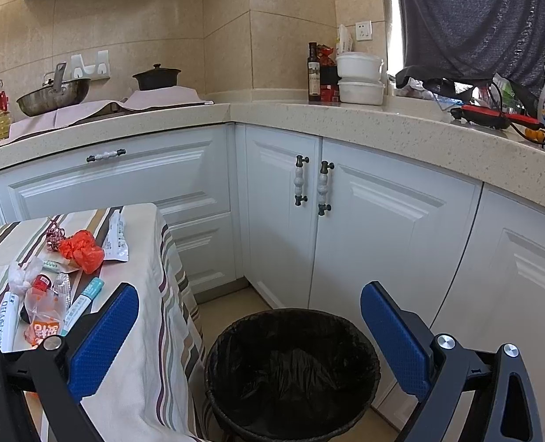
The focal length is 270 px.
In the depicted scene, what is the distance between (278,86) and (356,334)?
2.891ft

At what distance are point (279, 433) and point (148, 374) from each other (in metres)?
0.284

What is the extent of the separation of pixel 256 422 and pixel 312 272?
0.406m

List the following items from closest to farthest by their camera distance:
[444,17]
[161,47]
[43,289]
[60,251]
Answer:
1. [43,289]
2. [60,251]
3. [444,17]
4. [161,47]

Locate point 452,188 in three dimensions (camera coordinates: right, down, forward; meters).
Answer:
(0.266, -0.044, 0.332)

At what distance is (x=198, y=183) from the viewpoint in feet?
2.804

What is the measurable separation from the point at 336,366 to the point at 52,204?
2.763 feet

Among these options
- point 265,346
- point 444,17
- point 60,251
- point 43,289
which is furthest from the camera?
point 444,17

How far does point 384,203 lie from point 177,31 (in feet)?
4.150

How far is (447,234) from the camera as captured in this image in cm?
35.7

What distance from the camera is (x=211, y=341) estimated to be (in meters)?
0.901

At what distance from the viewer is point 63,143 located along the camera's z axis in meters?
0.551

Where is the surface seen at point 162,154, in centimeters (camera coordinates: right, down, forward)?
(-32.8, -19.8, 74.9)

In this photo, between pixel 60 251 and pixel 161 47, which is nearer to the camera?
pixel 60 251

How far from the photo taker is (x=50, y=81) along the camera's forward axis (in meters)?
0.619

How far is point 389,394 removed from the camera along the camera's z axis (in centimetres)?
51.4

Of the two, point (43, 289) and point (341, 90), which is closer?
point (43, 289)

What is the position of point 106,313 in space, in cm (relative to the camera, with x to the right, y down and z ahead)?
(-6.2, 3.6, 8.4)

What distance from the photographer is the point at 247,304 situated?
1082mm

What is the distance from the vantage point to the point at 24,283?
222 mm

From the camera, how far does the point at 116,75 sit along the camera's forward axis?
970 mm

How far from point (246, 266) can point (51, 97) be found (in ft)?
3.209

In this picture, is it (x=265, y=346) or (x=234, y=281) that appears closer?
(x=265, y=346)
